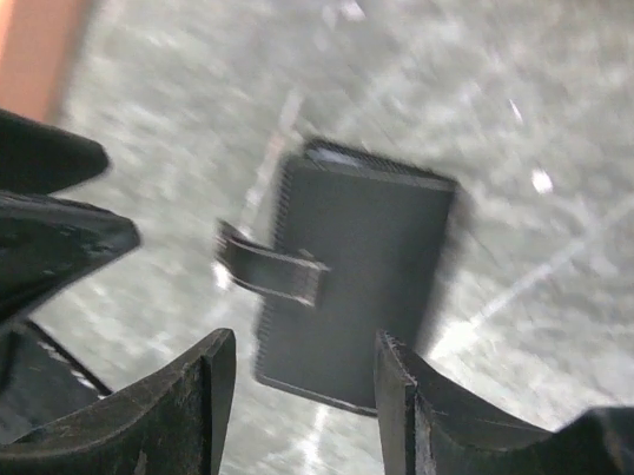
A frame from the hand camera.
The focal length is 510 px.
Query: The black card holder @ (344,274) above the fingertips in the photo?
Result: Yes
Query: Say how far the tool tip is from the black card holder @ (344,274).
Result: Roughly 7.2 cm
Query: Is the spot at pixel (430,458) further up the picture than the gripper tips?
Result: No
